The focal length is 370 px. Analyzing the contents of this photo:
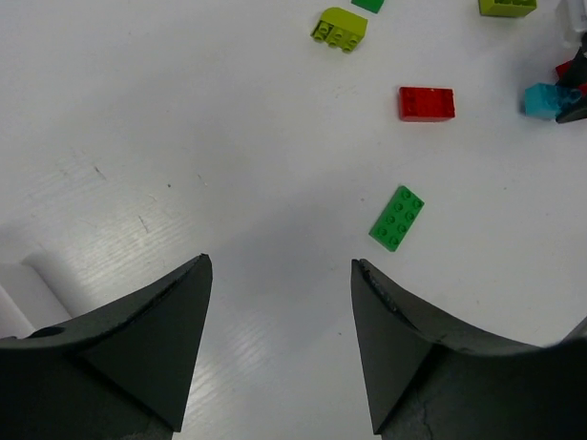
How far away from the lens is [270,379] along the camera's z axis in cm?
35.1

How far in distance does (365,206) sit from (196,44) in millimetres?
227

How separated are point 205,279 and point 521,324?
42.5 cm

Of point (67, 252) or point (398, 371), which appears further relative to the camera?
point (67, 252)

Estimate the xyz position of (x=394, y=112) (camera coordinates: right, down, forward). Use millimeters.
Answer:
(109, -116, 401)

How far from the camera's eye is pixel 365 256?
0.38m

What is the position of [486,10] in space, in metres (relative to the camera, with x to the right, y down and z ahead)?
(0.224, -0.243, 0.428)

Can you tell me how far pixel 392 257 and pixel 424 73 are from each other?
20.7cm

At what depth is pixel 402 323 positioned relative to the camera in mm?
83

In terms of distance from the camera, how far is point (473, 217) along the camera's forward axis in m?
0.42

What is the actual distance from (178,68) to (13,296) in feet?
0.75

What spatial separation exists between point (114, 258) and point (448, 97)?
368mm

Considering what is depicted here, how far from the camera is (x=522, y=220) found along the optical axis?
1.438ft

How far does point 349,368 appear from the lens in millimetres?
372

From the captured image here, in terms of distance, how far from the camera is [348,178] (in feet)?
1.25

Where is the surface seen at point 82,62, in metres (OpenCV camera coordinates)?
(-0.184, -0.138, 0.323)

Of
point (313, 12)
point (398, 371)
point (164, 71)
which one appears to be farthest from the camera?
point (313, 12)

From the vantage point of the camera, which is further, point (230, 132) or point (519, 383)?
point (230, 132)

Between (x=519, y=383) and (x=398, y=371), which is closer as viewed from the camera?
(x=519, y=383)

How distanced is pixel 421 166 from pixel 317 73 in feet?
0.49

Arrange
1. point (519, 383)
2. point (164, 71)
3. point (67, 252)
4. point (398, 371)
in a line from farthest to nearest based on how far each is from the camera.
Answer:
point (164, 71), point (67, 252), point (398, 371), point (519, 383)

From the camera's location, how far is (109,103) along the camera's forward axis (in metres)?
0.33

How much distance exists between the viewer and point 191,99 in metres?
0.35
